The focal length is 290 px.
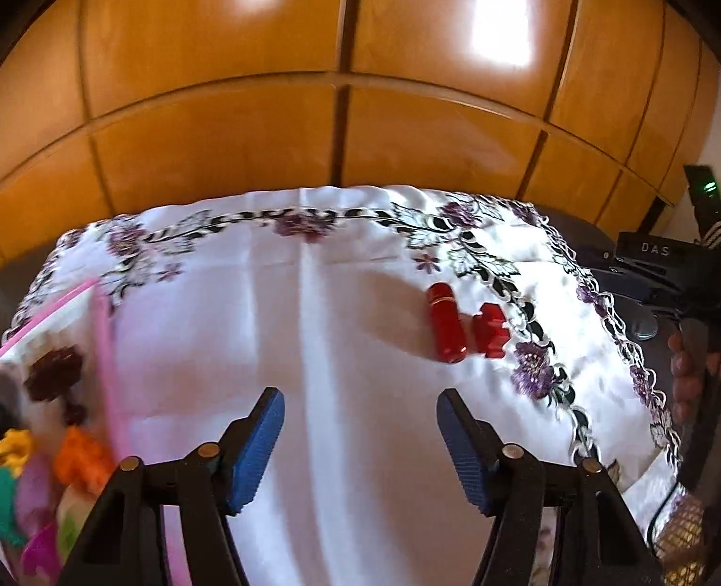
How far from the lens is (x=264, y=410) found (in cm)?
9.3

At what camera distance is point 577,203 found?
22.55 inches

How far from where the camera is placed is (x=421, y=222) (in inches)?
13.69

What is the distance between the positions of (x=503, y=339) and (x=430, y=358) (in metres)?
0.062

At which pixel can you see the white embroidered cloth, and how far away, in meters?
[277,326], 0.218 meters

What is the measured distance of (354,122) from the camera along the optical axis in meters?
0.373

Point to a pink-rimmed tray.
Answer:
(103, 345)

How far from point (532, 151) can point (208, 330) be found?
2.006 ft

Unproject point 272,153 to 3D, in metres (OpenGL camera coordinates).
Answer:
(-0.127, 0.206, -0.377)

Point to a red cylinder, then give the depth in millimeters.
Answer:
[445, 323], 220 millimeters

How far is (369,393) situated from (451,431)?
105 millimetres

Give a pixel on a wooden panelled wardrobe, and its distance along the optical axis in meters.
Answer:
(343, 104), 0.350 meters

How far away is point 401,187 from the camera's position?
0.410 meters

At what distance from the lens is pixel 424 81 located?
34.0 centimetres

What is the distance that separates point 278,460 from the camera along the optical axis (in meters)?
0.148

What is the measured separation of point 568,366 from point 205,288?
34.9 cm

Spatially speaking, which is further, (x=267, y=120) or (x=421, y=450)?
(x=267, y=120)

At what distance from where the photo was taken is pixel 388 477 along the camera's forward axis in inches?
5.93

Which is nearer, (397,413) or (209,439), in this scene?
(209,439)

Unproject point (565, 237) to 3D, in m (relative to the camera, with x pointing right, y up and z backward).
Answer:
(0.354, 0.104, -0.407)

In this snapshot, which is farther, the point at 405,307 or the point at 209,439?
the point at 405,307
